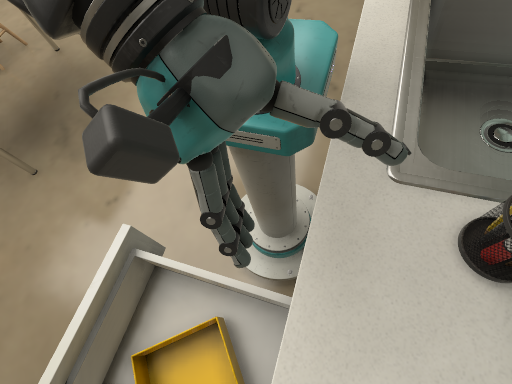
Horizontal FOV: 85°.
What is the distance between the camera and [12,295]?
1.397 meters

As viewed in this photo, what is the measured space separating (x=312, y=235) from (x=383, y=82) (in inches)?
12.32

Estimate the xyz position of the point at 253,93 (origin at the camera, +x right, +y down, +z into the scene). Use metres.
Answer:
(-0.001, -0.048, 0.136)

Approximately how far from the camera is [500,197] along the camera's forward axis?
375 mm

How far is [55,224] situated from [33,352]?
624mm

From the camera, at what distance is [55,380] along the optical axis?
1.293 ft

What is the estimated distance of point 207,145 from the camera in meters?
0.150

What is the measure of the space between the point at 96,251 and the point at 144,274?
111.0cm

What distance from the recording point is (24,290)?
4.592 feet

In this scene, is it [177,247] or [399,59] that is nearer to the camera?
[399,59]

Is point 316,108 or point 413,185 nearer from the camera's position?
point 316,108

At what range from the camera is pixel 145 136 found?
3.54 inches

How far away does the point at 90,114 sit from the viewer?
0.291 ft

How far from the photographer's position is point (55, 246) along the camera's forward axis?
148.7 centimetres

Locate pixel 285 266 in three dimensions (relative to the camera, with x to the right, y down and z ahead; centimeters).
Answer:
(12.9, 32.7, 122.7)

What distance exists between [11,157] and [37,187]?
0.208 meters

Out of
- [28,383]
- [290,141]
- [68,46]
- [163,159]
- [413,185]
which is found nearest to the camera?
[163,159]

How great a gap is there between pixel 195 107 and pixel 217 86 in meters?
0.014

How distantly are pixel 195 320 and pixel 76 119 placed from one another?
6.339 feet

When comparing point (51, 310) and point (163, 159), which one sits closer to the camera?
point (163, 159)

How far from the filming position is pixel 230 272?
1295mm

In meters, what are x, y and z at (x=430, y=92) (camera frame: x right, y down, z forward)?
(0.425, -0.242, 0.681)

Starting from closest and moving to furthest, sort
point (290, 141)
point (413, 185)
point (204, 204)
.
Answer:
point (204, 204) → point (413, 185) → point (290, 141)
